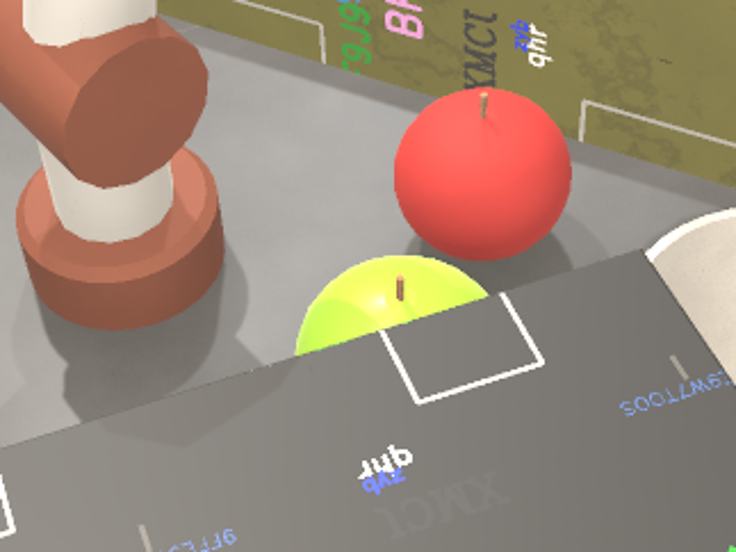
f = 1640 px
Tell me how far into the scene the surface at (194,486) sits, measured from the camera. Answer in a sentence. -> Its depth is about 8.7 in.
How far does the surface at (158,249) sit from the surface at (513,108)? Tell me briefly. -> Roughly 5.3 in in a straight line.
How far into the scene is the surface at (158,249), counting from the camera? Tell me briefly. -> Approximately 23.0 in.
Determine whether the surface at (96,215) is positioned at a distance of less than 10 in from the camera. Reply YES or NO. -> NO.
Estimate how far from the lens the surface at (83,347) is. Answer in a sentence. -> The depth is 23.6 in.
